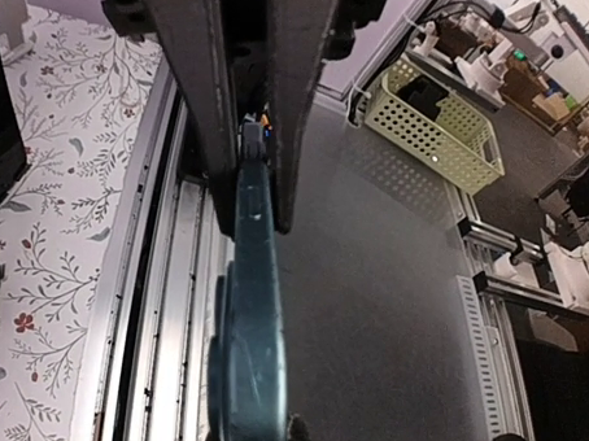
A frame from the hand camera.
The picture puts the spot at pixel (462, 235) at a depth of 29.1 inches.
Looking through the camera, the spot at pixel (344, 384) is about 17.9 inches away.
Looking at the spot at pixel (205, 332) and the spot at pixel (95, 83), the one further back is the spot at pixel (95, 83).
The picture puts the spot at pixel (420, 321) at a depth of 22.4 inches.
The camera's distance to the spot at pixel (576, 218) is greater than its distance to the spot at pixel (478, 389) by 90.9 inches.
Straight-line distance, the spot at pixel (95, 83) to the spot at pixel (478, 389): 26.1 inches.
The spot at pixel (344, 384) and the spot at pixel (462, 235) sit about 15.8 inches from each other.
